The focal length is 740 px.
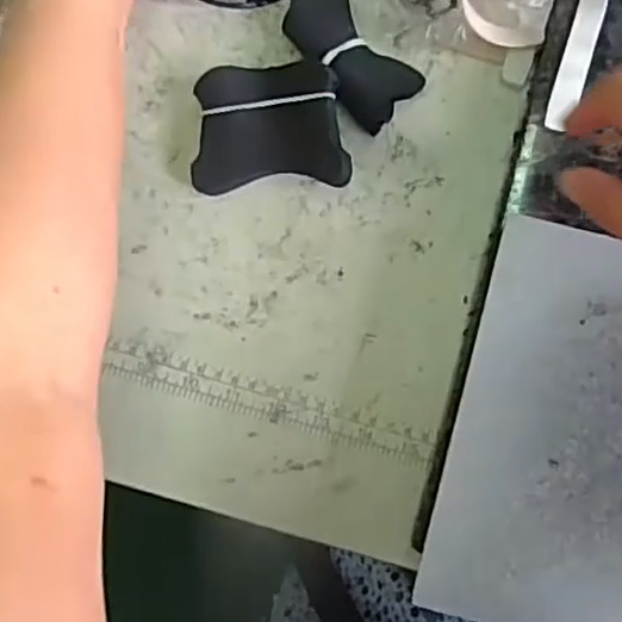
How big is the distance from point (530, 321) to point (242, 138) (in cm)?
19.1

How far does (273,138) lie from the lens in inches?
16.46

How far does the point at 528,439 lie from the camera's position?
0.35 metres

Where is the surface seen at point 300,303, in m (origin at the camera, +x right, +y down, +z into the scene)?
(-0.005, -0.004, 0.421)

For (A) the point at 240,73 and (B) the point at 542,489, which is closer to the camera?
(B) the point at 542,489

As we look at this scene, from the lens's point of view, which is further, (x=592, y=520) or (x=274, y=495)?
(x=274, y=495)

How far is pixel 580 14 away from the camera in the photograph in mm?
395

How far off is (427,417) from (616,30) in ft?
0.79

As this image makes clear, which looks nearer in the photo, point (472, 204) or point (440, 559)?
point (440, 559)

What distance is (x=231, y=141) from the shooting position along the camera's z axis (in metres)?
0.42

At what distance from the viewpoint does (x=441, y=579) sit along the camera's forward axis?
0.35m

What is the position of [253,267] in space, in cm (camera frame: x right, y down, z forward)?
(-3.1, -2.5, 42.8)

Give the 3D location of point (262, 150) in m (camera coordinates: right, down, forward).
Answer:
(-0.026, -0.090, 0.421)

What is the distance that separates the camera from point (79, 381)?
0.896 feet

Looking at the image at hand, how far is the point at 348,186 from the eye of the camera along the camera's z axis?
1.397 feet

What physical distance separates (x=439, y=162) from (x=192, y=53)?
0.16 metres

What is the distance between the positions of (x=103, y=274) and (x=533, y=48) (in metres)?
0.28

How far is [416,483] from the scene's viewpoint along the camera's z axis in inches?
15.63

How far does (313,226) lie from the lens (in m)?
0.43

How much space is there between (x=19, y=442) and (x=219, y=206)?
8.93 inches

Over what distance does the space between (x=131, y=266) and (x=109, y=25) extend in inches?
5.53
